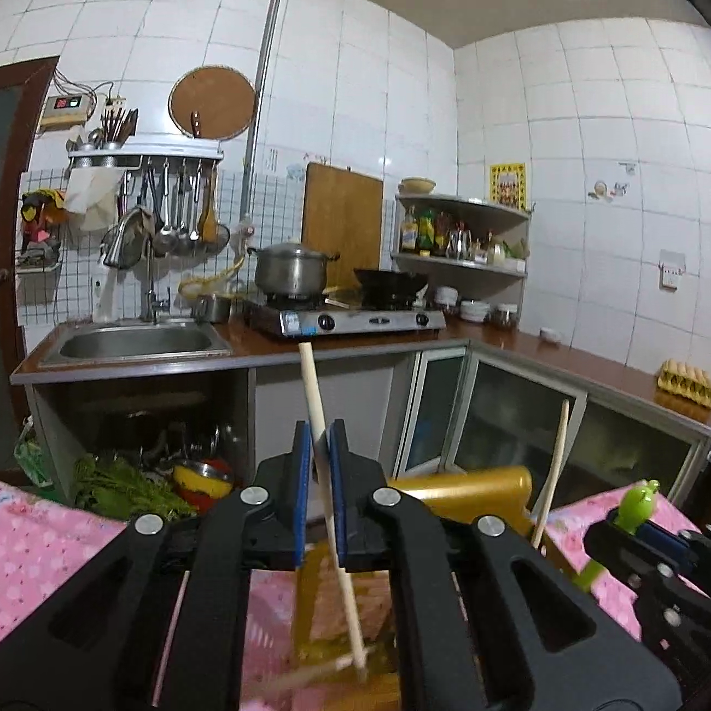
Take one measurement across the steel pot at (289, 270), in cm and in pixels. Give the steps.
True span ≈ 17.9 cm
Opposite edges: (287, 296), (295, 242)
Apparent span = √((295 − 287)² + (296 − 242)²) = 55 px
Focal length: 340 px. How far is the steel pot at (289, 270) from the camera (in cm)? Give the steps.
Distance = focal length × true span ÷ apparent span = 340 × 17.9 ÷ 55 = 110.7 cm
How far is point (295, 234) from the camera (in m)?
1.434
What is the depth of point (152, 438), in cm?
107.1
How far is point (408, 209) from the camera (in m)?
1.669
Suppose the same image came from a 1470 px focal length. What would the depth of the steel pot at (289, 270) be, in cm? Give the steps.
Distance = focal length × true span ÷ apparent span = 1470 × 17.9 ÷ 55 = 478.4 cm
